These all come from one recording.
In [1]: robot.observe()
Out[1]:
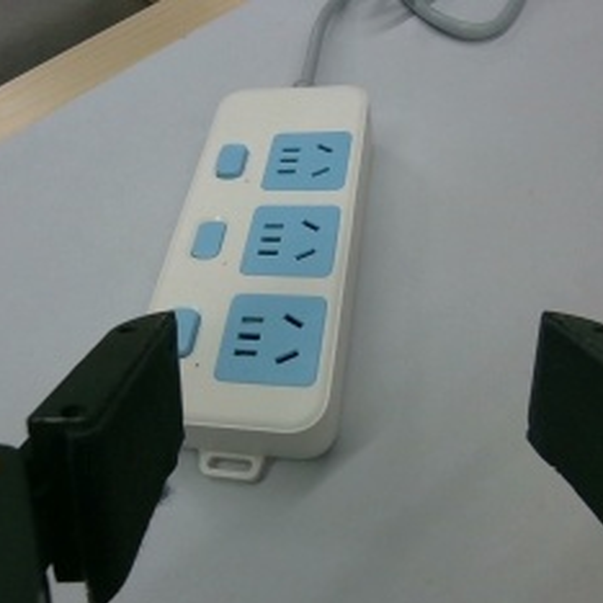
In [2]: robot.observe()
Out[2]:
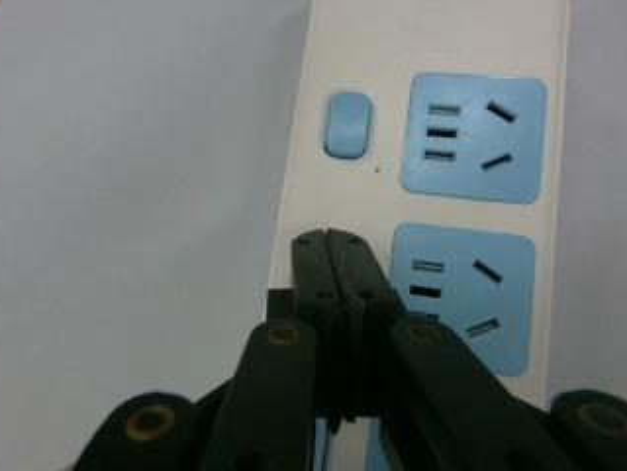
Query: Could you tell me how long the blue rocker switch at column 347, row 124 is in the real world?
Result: 19 millimetres.
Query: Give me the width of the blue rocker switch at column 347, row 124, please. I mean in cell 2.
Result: 12 millimetres.
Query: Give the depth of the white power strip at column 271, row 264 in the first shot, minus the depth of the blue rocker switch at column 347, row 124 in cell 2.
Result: 89 millimetres.
